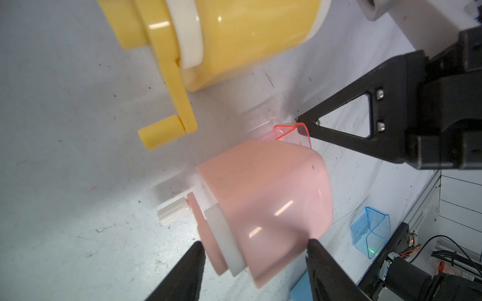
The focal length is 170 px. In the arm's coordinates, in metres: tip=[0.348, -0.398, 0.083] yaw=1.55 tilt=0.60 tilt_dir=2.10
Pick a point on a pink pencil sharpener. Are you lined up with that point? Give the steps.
Pink pencil sharpener: at (263, 198)
Spot straight below the gripper: (246, 245)
Error right in the picture ≈ -0.001 m
Error up in the picture ≈ 0.033 m
Picture right, in the arm's axes = (cos(yaw), sin(yaw)) = (cos(1.55), sin(1.55)) = (0.021, 1.000)
Picture up, in the arm's axes = (-sin(yaw), cos(yaw)) = (-1.000, 0.021)
Move = error right · picture right + error up · picture up = -0.001 · (0.021, 1.000) + 0.033 · (-1.000, 0.021) = (-0.033, 0.000) m
Target = tip + move = (0.348, -0.398) + (-0.033, 0.000) = (0.315, -0.398) m
Length of the move = √((-0.033)² + 0.000²) = 0.033 m
Lined up (within 0.02 m)? 0.033 ≥ 0.02, so no
